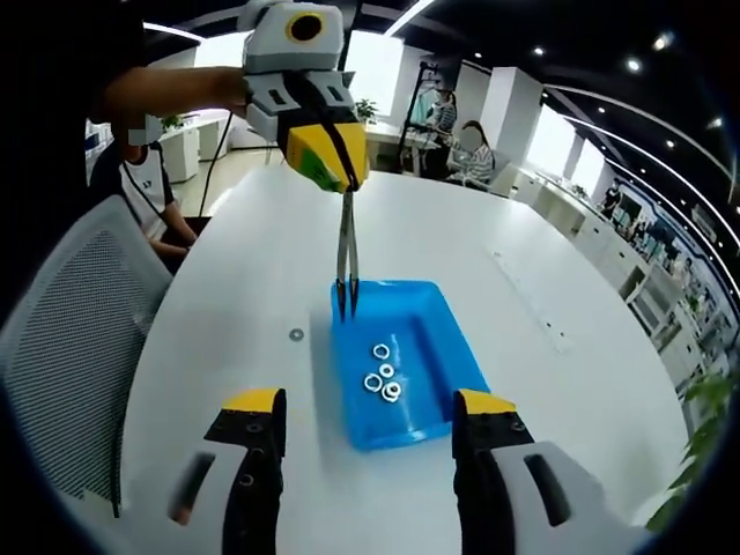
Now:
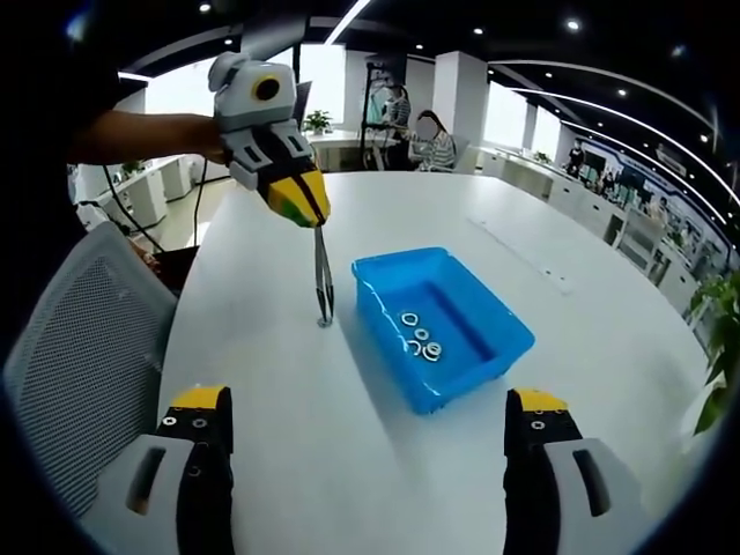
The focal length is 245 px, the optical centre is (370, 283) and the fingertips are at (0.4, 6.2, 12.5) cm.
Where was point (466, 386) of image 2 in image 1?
[414, 438]
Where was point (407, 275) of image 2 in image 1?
[393, 305]
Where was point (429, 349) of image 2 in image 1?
[388, 389]
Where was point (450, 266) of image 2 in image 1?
[438, 306]
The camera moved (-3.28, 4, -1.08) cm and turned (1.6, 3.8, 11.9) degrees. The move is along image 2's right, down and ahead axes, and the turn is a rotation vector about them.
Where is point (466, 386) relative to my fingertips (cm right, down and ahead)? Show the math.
In image 1: (414, 438)
Lens distortion: too large to triangulate
Estimated depth ≈ 15.1 cm
Right of the camera ≈ 6.7 cm
Down from the camera ≈ 7.3 cm
Offset = (right, down, depth) - fingertips = (6.7, 7.3, 15.1) - (0.4, 6.2, 12.5) = (6.3, 1.1, 2.6) cm
Between the fingers? no
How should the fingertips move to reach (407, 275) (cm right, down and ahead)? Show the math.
In image 1: (393, 305)
Lens distortion: small
With the camera's turn undone = (393, 305) rotated by (-1.6, -3.8, -11.9) degrees = (382, 308)
Disparity in y = 308 - 275 = 33 px
Pixels from centre = 308 - 283 = 25 px
Depth = (focal length * move down - pixels from centre * move ahead) / disparity = (245 * 4 - 25 * (-1.08)) / 33 = (980 - (-27)) / 33 = 1007 / 33 = 30.5 cm
Right of the camera = (x - centre x) * depth / focal length = (407 - 370) * 30.5 / 245 = 4.6 cm
Down from the camera = (y - centre y) * depth / focal length = (275 - 283) * 30.5 / 245 = -1.0 cm
Offset = (right, down, depth) - fingertips = (4.6, -1.0, 30.5) - (0.4, 6.2, 12.5) = (4.2, -7.2, 18.0) cm
Between the fingers? no
